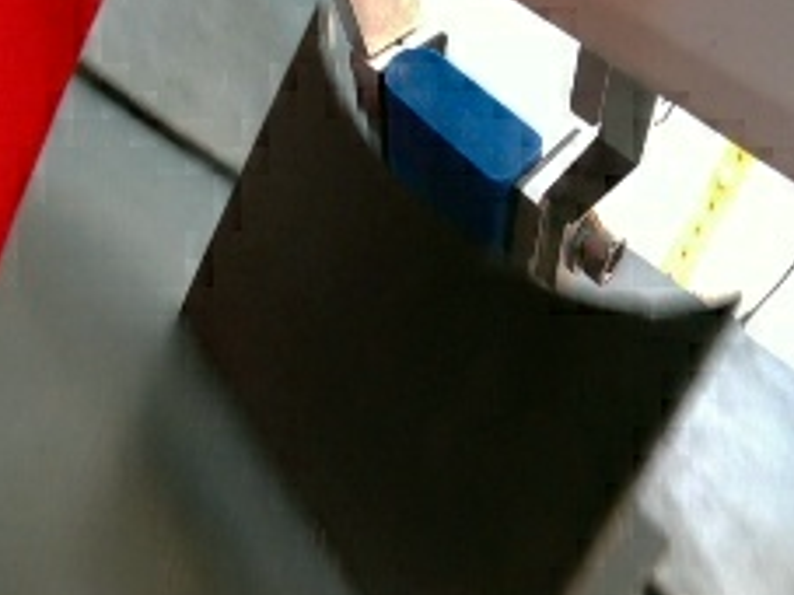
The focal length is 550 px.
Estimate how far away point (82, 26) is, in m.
0.065
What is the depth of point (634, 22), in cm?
6.8
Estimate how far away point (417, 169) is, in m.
0.125
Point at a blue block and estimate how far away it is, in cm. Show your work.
Pixel: (452, 141)
Edges: (387, 90), (511, 191)
Size in the image = √((511 - 387)² + (191 - 90)²) = 160 px
True size ≈ 3.4 cm
Depth = focal length × true size / size in the image = 550 × 3.4 / 160 = 11.7 cm
